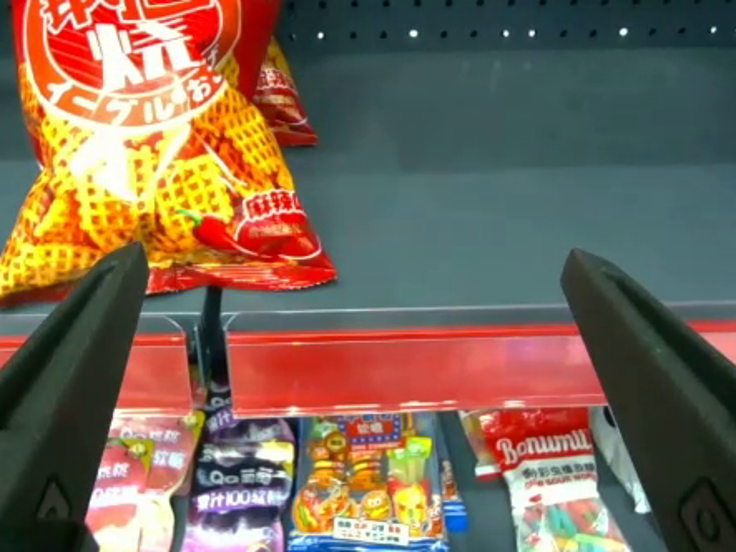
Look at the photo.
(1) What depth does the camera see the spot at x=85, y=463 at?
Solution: About 8.3 centimetres.
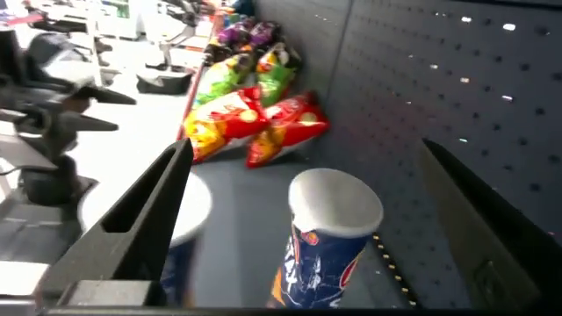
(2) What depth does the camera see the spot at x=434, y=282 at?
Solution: About 31.6 centimetres.
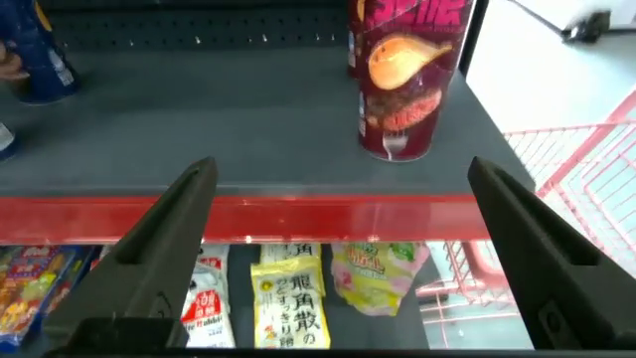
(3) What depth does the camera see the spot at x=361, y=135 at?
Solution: About 29.2 centimetres.
